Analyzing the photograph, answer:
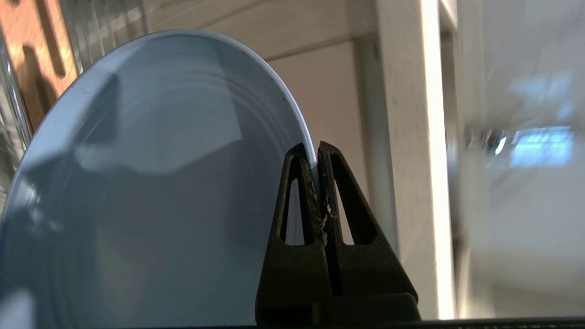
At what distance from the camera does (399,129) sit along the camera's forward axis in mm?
263

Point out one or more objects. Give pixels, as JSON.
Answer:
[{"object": "plate", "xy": [150, 183]}]
